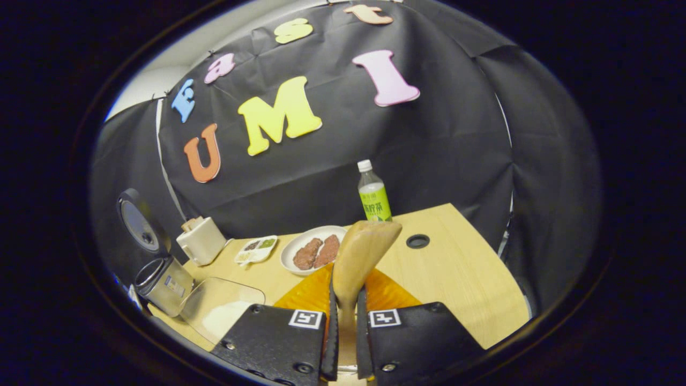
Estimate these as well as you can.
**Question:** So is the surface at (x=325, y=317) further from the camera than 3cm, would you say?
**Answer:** yes

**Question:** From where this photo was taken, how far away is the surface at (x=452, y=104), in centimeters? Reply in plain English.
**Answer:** From the lens, the surface at (x=452, y=104) is about 44.8cm away.

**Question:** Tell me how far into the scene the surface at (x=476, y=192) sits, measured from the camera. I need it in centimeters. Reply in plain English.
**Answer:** Measured from the camera, the surface at (x=476, y=192) is 55.8cm away.

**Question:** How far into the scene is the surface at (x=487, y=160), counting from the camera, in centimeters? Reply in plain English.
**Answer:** Along the camera's viewing axis, the surface at (x=487, y=160) is 48.9cm out.

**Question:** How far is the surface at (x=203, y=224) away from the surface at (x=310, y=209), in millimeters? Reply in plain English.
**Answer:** A string stretched from the surface at (x=203, y=224) to the surface at (x=310, y=209) would measure 487mm.

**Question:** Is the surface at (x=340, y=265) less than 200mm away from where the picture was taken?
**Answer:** yes

